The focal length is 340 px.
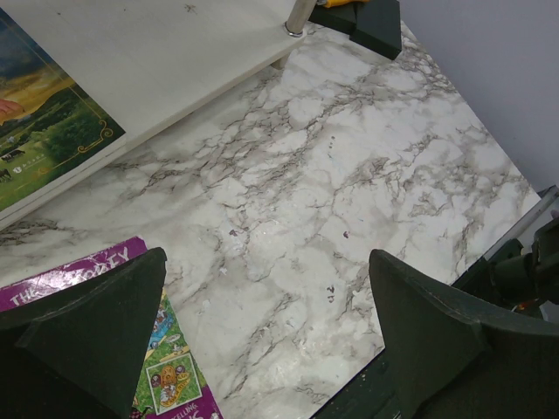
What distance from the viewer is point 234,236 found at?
397mm

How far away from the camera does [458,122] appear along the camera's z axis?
0.663 meters

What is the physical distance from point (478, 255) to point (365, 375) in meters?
0.284

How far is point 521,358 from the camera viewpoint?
0.056 meters

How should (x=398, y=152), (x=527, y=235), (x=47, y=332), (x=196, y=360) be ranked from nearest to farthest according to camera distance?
(x=47, y=332) < (x=196, y=360) < (x=398, y=152) < (x=527, y=235)

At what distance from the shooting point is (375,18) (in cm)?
65.0

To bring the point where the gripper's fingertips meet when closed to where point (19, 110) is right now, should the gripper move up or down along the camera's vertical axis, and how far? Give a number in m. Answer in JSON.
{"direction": "up", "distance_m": 0.103}

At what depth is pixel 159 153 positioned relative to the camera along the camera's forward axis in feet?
1.319

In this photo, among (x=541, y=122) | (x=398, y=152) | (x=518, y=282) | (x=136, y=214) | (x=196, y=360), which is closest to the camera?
(x=196, y=360)

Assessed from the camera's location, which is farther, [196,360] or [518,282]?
[518,282]

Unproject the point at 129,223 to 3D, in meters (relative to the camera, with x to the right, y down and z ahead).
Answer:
(-0.161, 0.010, 0.358)

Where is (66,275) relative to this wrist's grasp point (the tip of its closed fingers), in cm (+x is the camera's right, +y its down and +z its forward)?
(-18.1, 3.5, 14.5)

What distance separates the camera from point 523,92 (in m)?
0.649

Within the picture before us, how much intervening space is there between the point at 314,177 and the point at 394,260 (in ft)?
1.165

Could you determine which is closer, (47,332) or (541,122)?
(47,332)

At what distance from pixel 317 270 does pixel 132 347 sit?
0.319m

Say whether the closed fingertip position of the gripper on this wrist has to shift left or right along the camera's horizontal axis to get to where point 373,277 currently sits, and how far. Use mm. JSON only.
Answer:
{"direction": "right", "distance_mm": 45}

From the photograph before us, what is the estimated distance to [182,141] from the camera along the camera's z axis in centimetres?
42.0

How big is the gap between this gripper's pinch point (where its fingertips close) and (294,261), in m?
0.266

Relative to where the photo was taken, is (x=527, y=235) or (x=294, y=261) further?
(x=527, y=235)

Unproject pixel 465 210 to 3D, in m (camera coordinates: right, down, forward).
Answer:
(0.303, -0.005, 0.564)

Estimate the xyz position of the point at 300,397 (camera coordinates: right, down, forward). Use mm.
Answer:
(19, 191, 353)

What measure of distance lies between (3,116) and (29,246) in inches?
4.67

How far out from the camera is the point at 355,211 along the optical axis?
477 millimetres

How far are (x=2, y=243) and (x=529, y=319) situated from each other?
38.9cm

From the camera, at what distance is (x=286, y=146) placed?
0.478 metres

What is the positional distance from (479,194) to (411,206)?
6.65 inches
